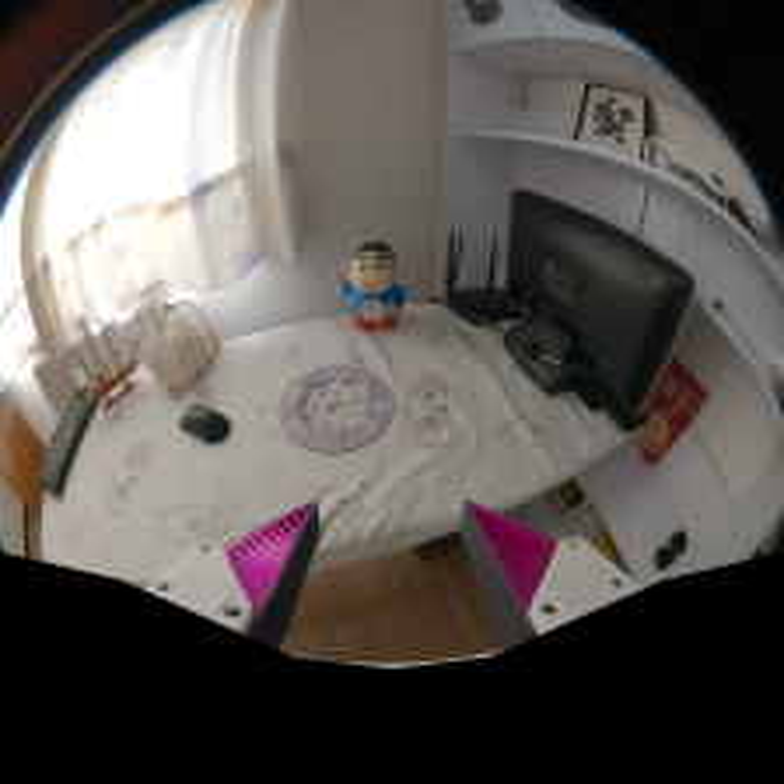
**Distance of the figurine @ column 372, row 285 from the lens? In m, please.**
0.644

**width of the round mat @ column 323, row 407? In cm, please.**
22.5

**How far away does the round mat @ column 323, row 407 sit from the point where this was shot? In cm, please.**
57.4

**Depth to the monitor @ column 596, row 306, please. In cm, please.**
47.2

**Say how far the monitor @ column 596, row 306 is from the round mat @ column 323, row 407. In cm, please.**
56.4

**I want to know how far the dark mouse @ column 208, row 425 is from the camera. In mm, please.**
496

